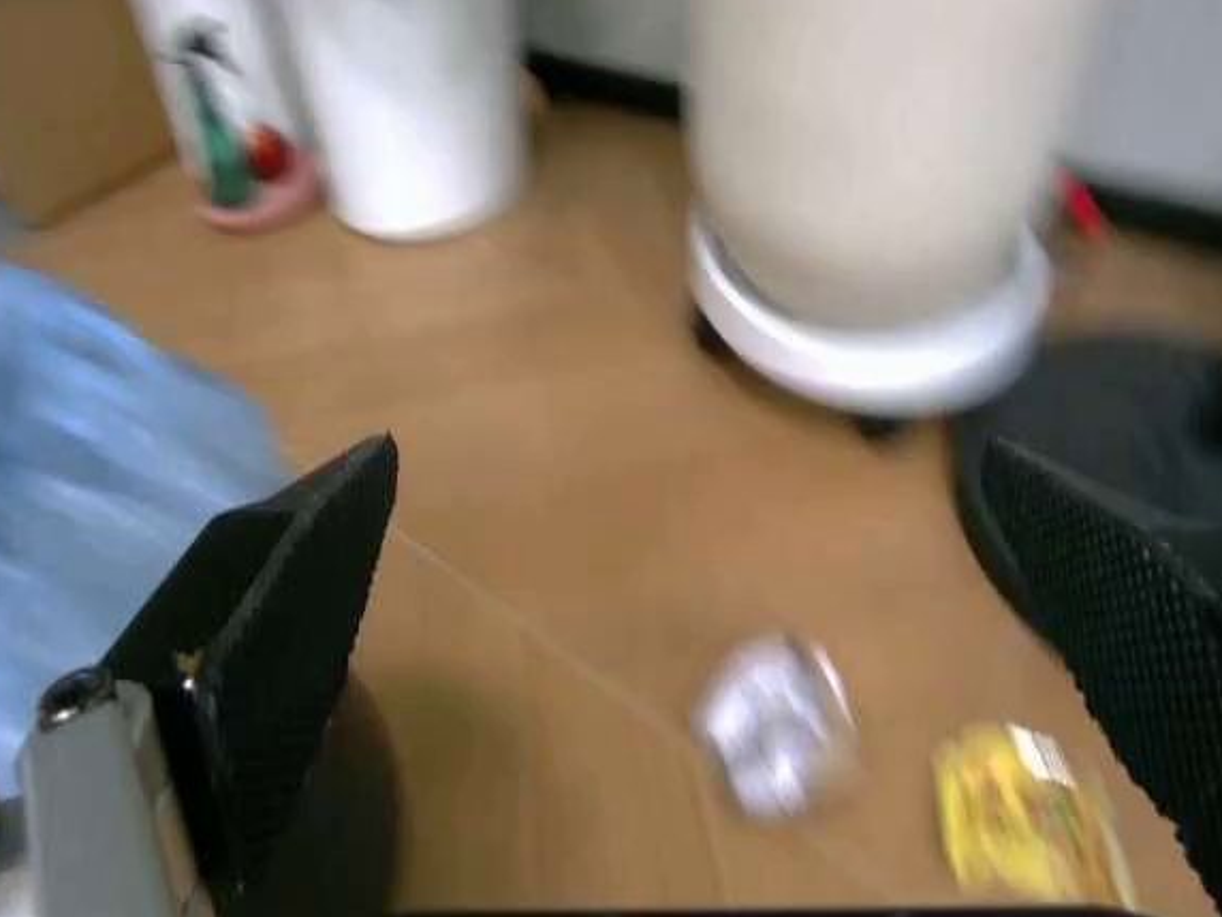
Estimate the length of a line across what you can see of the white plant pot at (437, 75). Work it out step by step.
Real size ≈ 32.5 cm
Opposite edges: (304, 86), (517, 70)
Size in pixels = √((517 - 304)² + (86 - 70)²) = 214 px
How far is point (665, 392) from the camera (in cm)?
86.0
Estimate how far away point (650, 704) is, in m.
0.61
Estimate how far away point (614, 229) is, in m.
1.10
